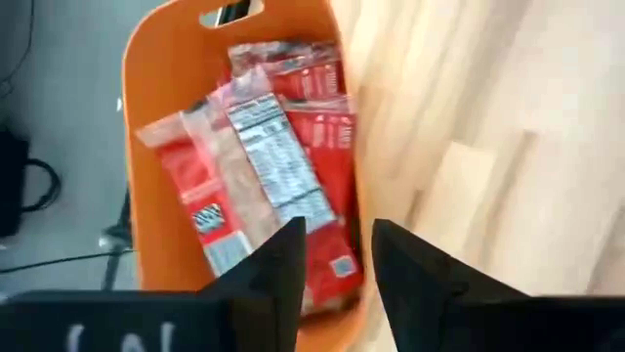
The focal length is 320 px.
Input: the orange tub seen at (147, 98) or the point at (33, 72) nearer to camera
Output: Going with the orange tub seen at (147, 98).
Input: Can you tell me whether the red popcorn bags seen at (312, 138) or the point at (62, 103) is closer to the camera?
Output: Going with the red popcorn bags seen at (312, 138).
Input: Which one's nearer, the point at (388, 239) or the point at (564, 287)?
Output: It's the point at (388, 239).
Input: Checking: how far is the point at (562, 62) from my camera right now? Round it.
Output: That's 10 inches.
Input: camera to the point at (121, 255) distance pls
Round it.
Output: Maybe 61 inches.
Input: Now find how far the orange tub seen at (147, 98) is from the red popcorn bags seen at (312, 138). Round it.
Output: I'd say 6 inches.
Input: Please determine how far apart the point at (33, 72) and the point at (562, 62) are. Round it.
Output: approx 95 inches
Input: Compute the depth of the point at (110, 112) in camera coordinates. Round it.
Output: It's roughly 62 inches from the lens.
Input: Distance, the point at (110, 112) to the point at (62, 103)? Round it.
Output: 15 inches or so.
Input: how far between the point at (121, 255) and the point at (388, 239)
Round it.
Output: It's about 71 inches.
